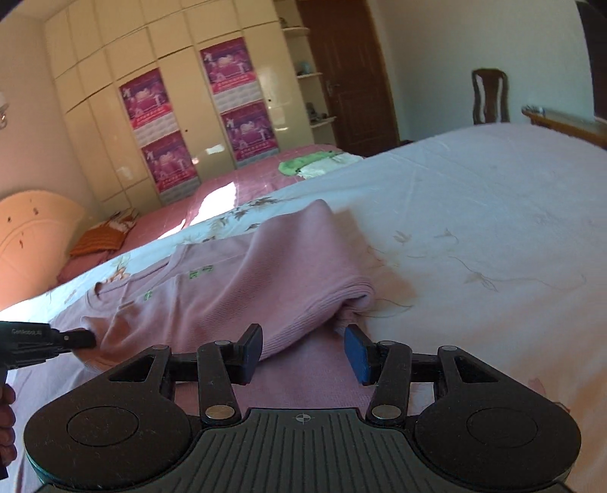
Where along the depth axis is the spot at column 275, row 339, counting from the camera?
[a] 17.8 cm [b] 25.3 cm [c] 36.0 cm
a
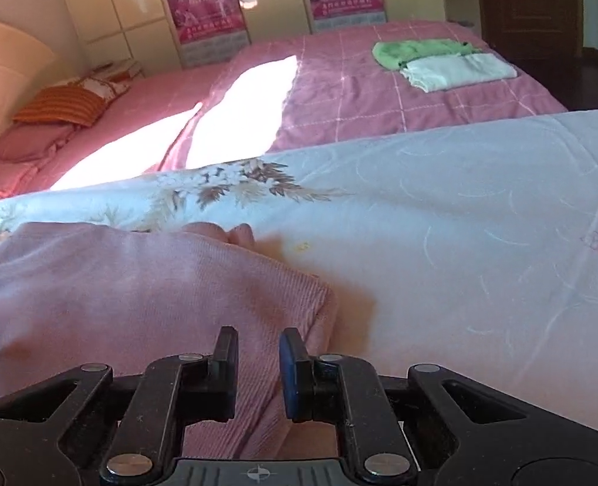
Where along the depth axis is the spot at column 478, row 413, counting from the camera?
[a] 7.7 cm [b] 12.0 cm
a
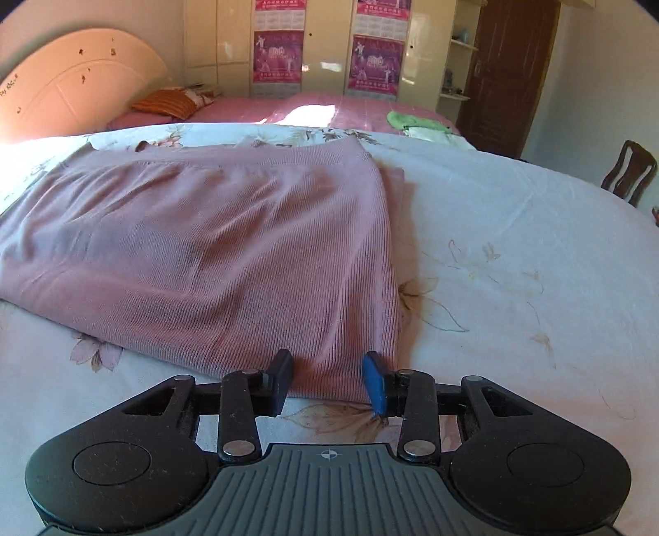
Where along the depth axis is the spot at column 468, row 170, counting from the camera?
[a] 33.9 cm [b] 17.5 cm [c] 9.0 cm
a
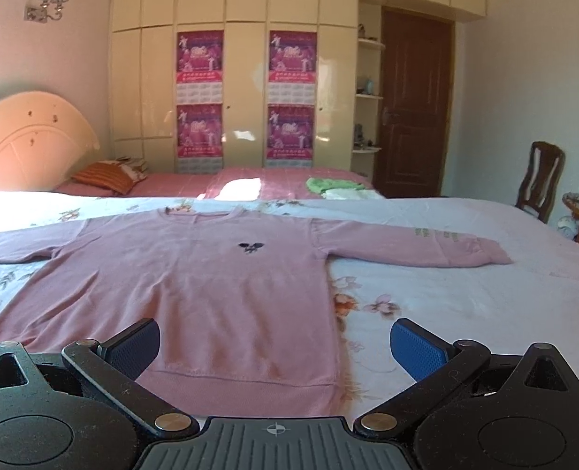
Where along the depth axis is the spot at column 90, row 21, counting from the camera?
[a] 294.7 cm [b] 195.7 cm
b
